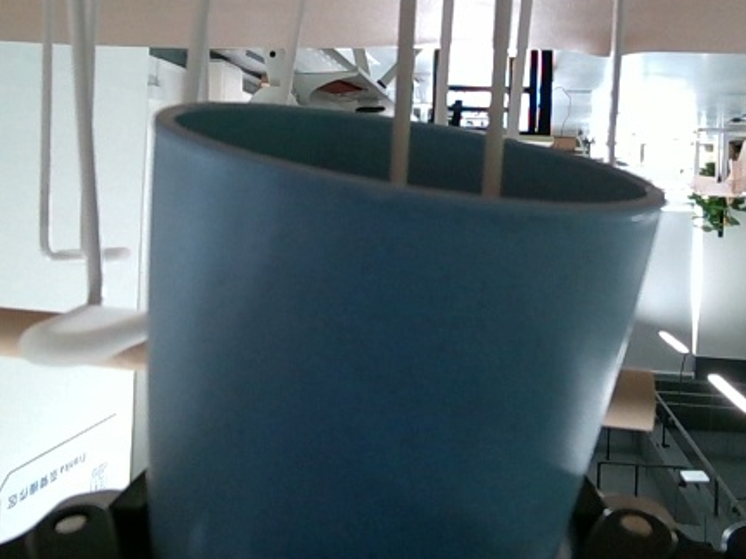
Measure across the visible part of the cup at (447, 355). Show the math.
Real size ≈ 6.6 cm
Endpoints: (149, 346), (621, 361)
Size in pixels = sqrt((621 - 149)^2 + (361 - 346)^2) = 472 px
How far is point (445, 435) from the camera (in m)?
0.080
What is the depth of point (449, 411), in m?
0.080
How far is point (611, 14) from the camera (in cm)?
44.2
